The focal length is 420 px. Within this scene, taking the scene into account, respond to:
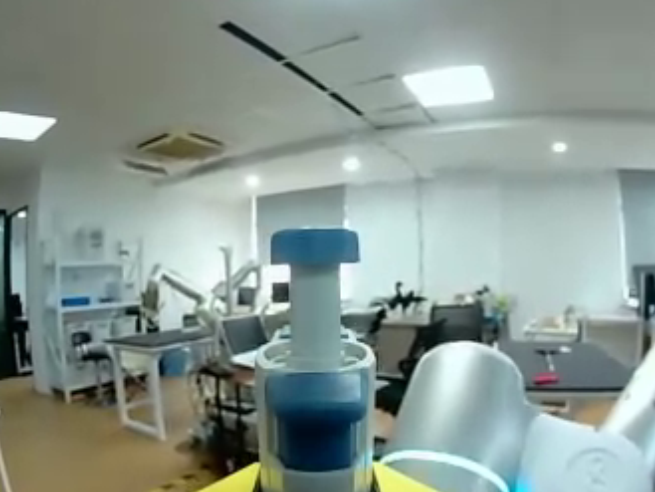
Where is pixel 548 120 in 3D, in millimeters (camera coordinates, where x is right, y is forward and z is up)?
(1908, 3225, 1153)

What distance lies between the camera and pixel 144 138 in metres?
3.78

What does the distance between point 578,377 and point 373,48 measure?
2.19m

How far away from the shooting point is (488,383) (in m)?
0.28

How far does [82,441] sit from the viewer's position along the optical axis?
2599 mm

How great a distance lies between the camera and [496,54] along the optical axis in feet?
7.98

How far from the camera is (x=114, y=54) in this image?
220.7cm

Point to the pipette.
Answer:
(313, 471)

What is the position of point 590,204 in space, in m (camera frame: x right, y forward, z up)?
(3.178, 4.426, 0.618)

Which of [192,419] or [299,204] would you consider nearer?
[192,419]

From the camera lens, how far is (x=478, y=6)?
1.93 m

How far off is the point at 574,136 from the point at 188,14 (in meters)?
3.45

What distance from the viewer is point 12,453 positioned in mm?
2187

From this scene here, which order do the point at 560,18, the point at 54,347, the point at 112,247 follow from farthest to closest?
the point at 112,247 > the point at 54,347 > the point at 560,18

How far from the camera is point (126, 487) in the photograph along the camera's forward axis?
199.7cm

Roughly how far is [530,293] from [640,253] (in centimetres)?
155.7

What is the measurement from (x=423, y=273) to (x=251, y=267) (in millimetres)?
2494

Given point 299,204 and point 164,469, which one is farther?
point 299,204
